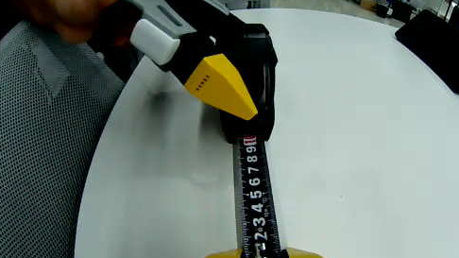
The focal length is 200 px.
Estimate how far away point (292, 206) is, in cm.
14.3
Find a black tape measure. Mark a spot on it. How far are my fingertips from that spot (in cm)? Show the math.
Where the fingertips would meet: pixel (263, 247), depth ≈ 12.5 cm
Black tape measure: pixel (262, 249), depth ≈ 11.4 cm
Ahead = object depth − fingertip depth = 11.4 − 12.5 = -1.1 cm
Right of the fingertips ≈ -0.1 cm
Down from the fingertips ≈ -0.5 cm
Total distance = √(ahead² + right² + down²) = √((-1.1)² + (-0.1)² + (-0.5)²) = 1.2 cm
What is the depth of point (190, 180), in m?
0.154
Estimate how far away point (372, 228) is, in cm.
13.0
